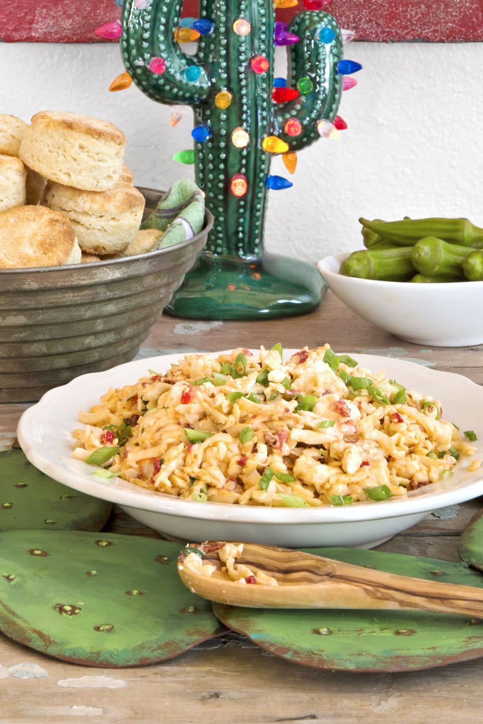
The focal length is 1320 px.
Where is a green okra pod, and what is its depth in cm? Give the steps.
Location: (380, 264)
Edge pixels: (340, 266), (412, 263)
Apparent span = √((412 − 340)² + (266 − 263)²) = 72 px
Physical span ≈ 5.4 cm
Depth = focal length × physical span / apparent span = 1320 × 5.4 / 72 = 99.0 cm
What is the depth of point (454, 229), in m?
1.01
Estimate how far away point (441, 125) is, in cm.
123.3
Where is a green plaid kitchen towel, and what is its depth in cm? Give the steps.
Location: (178, 213)
Edge pixels: (153, 250), (195, 184)
Apparent span = √((195 − 153)² + (250 − 184)²) = 78 px
Physical span ≈ 5.7 cm
Depth = focal length × physical span / apparent span = 1320 × 5.7 / 78 = 96.5 cm
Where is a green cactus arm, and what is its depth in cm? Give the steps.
Location: (314, 69)
Edge pixels: (301, 148), (320, 11)
Apparent span = √((320 − 301)² + (148 − 11)²) = 138 px
Physical span ≈ 10.8 cm
Depth = focal length × physical span / apparent span = 1320 × 10.8 / 138 = 103.3 cm
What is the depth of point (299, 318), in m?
1.06
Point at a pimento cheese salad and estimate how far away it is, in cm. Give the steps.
Location: (273, 431)
Edge pixels: (76, 431), (473, 437)
Apparent span = √((473 − 76)² + (437 − 431)²) = 397 px
Physical span ≈ 21.0 cm
Depth = focal length × physical span / apparent span = 1320 × 21.0 / 397 = 69.8 cm
